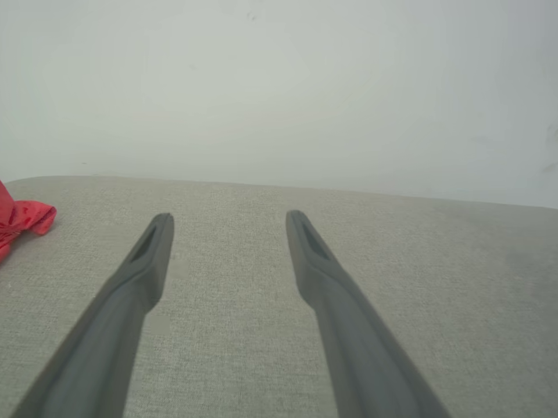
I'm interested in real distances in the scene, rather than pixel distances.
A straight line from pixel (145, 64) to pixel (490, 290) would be 65.4 cm long.
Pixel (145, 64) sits 53.1 cm from the camera.
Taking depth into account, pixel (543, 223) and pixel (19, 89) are 102.4 cm apart.
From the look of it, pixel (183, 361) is 20.0 cm from the camera.
